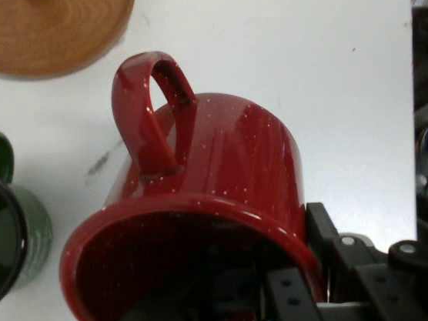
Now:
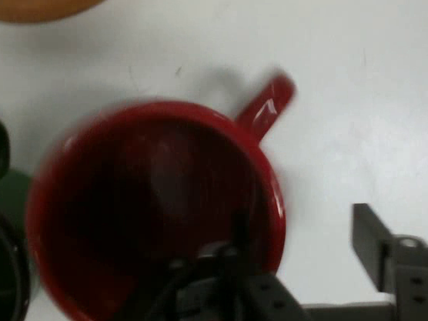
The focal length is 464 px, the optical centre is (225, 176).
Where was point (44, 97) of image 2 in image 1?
[42, 131]
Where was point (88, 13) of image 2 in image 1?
[78, 72]
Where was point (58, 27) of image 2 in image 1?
[56, 81]
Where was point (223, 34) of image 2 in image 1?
hidden
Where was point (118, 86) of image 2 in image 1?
[98, 123]
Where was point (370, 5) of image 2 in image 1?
[281, 66]
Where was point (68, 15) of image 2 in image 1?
[64, 71]
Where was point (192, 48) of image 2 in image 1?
[154, 95]
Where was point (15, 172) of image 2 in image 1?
[15, 186]
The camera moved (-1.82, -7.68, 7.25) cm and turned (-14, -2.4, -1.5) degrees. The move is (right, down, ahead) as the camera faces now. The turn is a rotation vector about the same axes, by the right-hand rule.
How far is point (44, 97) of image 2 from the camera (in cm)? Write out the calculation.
Same point in image 1: (42, 131)
Lens distortion: small
Without the rotation = (42, 131) rotated by (14, 2.4, 1.5) degrees = (57, 8)
Shift in y = 8 - 97 = -89 px
Pixels from centre = 8 - 176 = -168 px
Depth = (focal length * move down - pixels from centre * move ahead) / shift = (464 * (-7.68) - (-168) * 7.25) / (-89) = (-3563.52 - (-1218)) / (-89) = -2345.52 / (-89) = 26.4 cm
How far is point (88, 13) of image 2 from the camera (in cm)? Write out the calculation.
Same point in image 1: (78, 72)
Lens distortion: small
Without the rotation = (78, 72) rotated by (14, 2.4, 1.5) degrees = (91, -58)
Shift in y = -58 - 13 = -71 px
Pixels from centre = -58 - 176 = -234 px
Depth = (focal length * move down - pixels from centre * move ahead) / shift = (464 * (-7.68) - (-234) * 7.25) / (-71) = (-3563.52 - (-1696.5)) / (-71) = -1867.02 / (-71) = 26.3 cm
